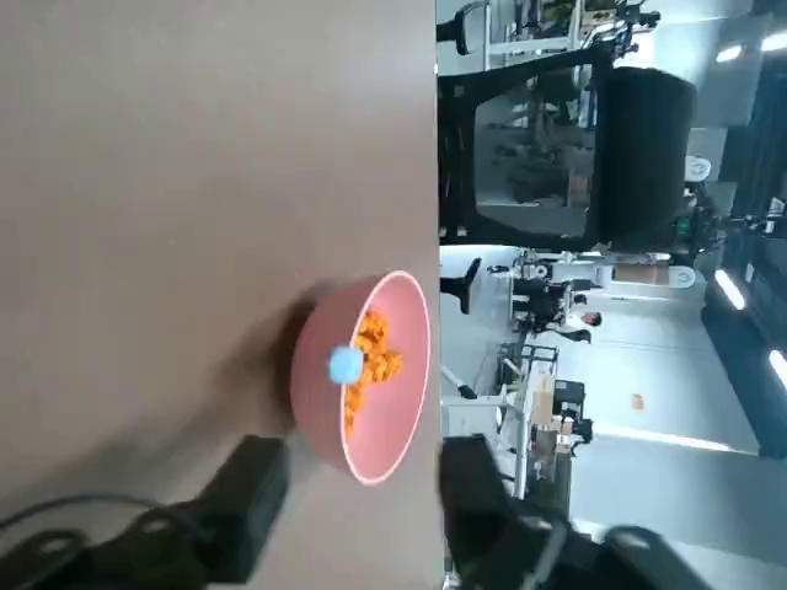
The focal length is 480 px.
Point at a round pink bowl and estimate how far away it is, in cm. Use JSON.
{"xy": [386, 420], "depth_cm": 35.1}
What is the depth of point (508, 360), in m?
6.153
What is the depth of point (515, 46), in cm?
424.4
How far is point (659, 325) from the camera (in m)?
7.189
